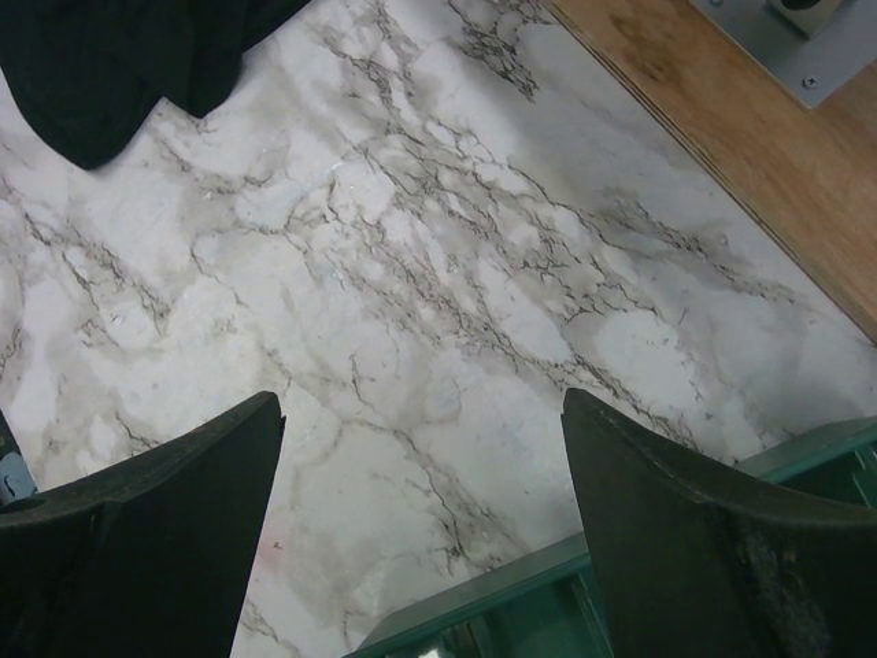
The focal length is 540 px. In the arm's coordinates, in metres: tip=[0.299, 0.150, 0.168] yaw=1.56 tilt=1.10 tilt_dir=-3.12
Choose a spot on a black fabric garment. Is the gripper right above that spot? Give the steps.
Black fabric garment: pixel (87, 65)
Spot straight below the gripper: (449, 429)
Gap right in the picture ≈ -0.239 m
Gap up in the picture ≈ 0.241 m
Picture right, in the arm's axes = (cos(yaw), sin(yaw)) = (cos(1.56), sin(1.56)) = (0.011, 1.000)
Picture up, in the arm's axes = (-sin(yaw), cos(yaw)) = (-1.000, 0.011)
Move = gap right × picture right + gap up × picture up = -0.239 × (0.011, 1.000) + 0.241 × (-1.000, 0.011) = (-0.244, -0.236) m
New position = tip + move = (0.299, 0.150) + (-0.244, -0.236) = (0.055, -0.086) m
Length of the move = √((-0.244)² + (-0.236)²) = 0.339 m
Lined up (within 0.02 m)? 0.339 ≥ 0.02, so no
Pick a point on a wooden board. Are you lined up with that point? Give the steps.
Wooden board: pixel (799, 165)
Spot straight below the gripper: (449, 429)
Gap right in the picture ≈ 0.200 m
Gap up in the picture ≈ 0.143 m
Picture right, in the arm's axes = (cos(yaw), sin(yaw)) = (cos(1.56), sin(1.56)) = (0.011, 1.000)
Picture up, in the arm's axes = (-sin(yaw), cos(yaw)) = (-1.000, 0.011)
Move = gap right × picture right + gap up × picture up = 0.200 × (0.011, 1.000) + 0.143 × (-1.000, 0.011) = (-0.141, 0.202) m
New position = tip + move = (0.299, 0.150) + (-0.141, 0.202) = (0.158, 0.352) m
Length of the move = √((-0.141)² + 0.202²) = 0.246 m
Lined up (within 0.02 m)? 0.246 ≥ 0.02, so no
